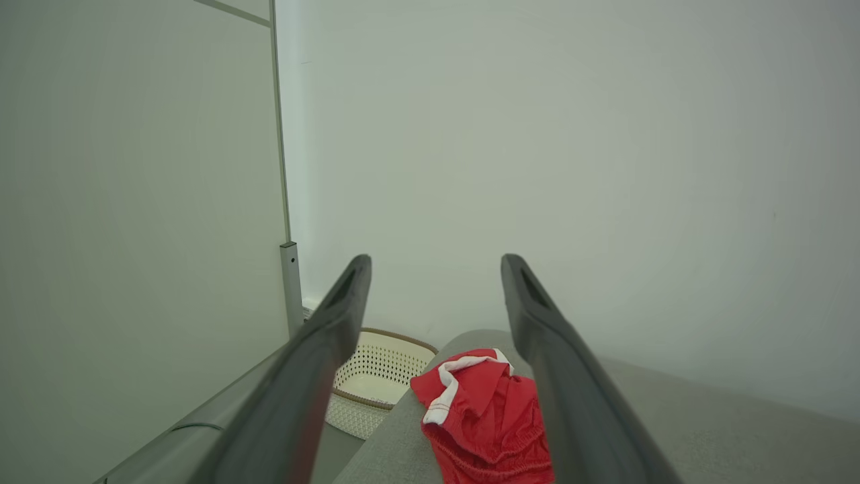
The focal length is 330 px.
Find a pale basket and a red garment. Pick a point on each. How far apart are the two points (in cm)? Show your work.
Pale basket: at (392, 357), depth ≈ 81.3 cm
Red garment: at (482, 424), depth ≈ 31.9 cm
Offset across the image ≈ 18.7 cm
Depth offset = 81.3 - 31.9 = 49.4 cm
Distance = sqrt(offset across the image^2 + depth offset^2) = sqrt(18.7^2 + 49.4^2) = 52.8 cm
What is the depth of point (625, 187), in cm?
56.1
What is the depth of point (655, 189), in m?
0.543
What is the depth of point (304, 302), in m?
0.911
